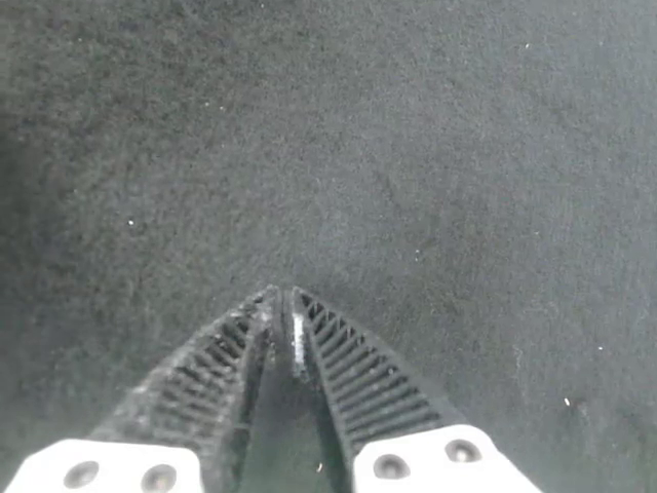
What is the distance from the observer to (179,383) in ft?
0.311

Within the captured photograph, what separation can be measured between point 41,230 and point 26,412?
5.1cm

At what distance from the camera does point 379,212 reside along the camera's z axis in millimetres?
177

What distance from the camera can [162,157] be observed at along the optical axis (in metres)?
0.153

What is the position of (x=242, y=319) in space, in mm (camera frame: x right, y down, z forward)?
(-20, 20, 118)

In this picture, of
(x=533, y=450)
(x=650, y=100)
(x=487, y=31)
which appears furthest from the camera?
(x=650, y=100)

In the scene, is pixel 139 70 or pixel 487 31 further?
pixel 487 31

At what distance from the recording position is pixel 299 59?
0.574 ft

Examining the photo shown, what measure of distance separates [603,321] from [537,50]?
12.6cm

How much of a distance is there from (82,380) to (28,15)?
0.114m

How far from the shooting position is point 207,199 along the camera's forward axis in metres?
0.156

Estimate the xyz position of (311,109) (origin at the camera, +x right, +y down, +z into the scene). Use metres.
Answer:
(-0.004, -0.048, 0.174)

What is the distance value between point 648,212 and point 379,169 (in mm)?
142

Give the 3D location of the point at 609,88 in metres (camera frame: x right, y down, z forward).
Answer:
(0.140, -0.073, 0.228)

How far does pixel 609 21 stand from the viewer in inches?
9.30

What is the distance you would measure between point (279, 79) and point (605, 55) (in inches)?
6.67

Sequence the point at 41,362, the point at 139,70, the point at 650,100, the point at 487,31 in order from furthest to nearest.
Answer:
the point at 650,100 → the point at 487,31 → the point at 139,70 → the point at 41,362

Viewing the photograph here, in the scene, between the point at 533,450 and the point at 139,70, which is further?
the point at 533,450

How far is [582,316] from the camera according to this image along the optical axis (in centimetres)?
20.2

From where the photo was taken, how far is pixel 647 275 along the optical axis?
218 mm

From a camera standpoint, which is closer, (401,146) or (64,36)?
(64,36)

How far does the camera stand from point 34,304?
13.5cm

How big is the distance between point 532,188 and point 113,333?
174 millimetres
